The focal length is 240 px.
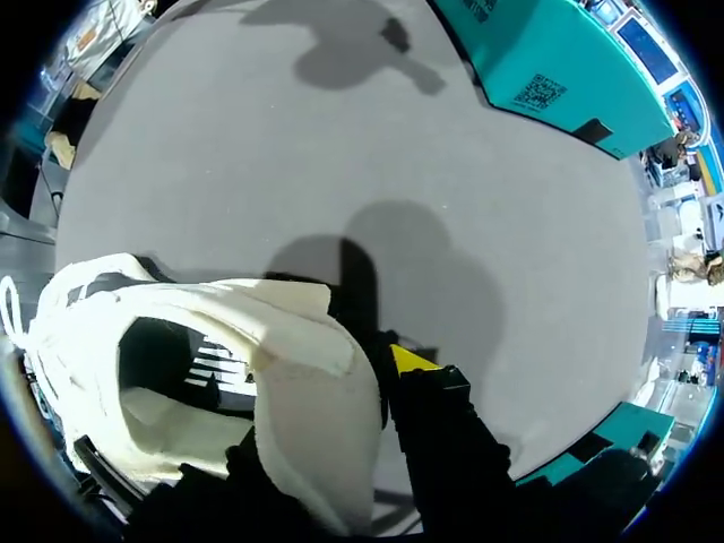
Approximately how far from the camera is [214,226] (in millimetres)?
143

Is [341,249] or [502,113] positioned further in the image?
[502,113]

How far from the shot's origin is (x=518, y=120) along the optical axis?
17.0cm

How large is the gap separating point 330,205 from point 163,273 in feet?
0.467

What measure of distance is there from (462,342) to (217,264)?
0.574 feet

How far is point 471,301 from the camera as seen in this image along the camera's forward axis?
151 millimetres

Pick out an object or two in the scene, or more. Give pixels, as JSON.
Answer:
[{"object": "shoe", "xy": [148, 341]}, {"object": "thick white heel collar", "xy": [322, 379]}]

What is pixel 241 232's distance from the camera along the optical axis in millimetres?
144

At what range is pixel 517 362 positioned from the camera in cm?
15.0

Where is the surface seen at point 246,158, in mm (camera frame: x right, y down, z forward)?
(-88, -74, 148)

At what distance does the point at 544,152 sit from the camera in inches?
6.66

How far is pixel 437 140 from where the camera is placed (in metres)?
0.160

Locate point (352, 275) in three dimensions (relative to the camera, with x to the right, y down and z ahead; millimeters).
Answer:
(-9, 9, 148)

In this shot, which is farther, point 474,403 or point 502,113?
point 502,113

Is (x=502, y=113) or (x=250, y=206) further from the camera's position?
(x=502, y=113)

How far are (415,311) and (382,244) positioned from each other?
47 mm

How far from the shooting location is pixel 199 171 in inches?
5.69

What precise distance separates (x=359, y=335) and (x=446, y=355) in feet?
0.200
